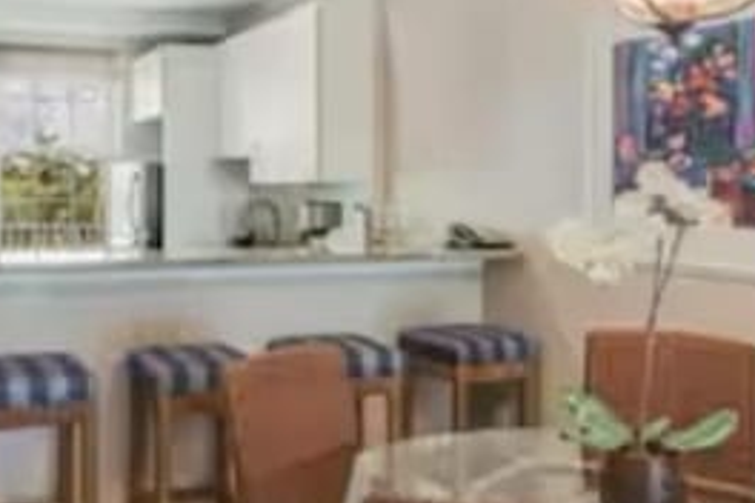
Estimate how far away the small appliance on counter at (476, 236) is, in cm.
439.1
